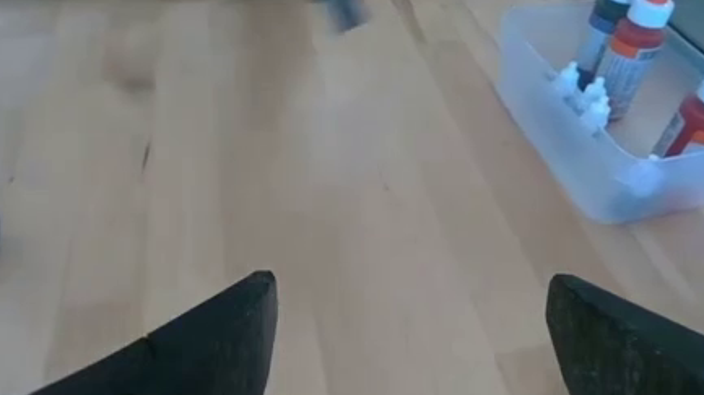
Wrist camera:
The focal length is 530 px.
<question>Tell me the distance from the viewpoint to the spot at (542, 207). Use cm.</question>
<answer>~36.4 cm.</answer>
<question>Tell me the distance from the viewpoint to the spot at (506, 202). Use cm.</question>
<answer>~36.6 cm.</answer>
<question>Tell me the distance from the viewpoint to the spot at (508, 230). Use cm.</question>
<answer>~34.8 cm.</answer>
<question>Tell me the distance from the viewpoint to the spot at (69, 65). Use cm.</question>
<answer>~45.7 cm.</answer>
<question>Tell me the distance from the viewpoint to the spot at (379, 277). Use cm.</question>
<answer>~31.8 cm.</answer>
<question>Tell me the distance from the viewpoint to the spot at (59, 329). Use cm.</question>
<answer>~28.6 cm.</answer>
